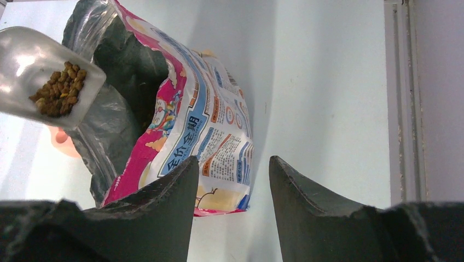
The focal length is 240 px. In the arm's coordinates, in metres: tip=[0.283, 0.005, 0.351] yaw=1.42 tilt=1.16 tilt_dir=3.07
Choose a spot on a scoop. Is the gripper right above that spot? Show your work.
Scoop: at (34, 55)
Where the gripper would land: (265, 184)
Error right in the image ~ -0.197 m
Error up in the image ~ 0.109 m
Image right, in the arm's axes = (cos(yaw), sin(yaw)) = (cos(1.42), sin(1.42)) = (0.150, 0.989)
Image up, in the arm's axes = (-sin(yaw), cos(yaw)) = (-0.989, 0.150)
Move = error right * image right + error up * image up = -0.197 * (0.150, 0.989) + 0.109 * (-0.989, 0.150) = (-0.137, -0.178) m
New position = tip + move = (0.283, 0.005) + (-0.137, -0.178) = (0.146, -0.173) m
Length of the move = sqrt((-0.137)**2 + (-0.178)**2) = 0.225 m
Lined up (within 0.02 m)? 0.225 >= 0.02, so no
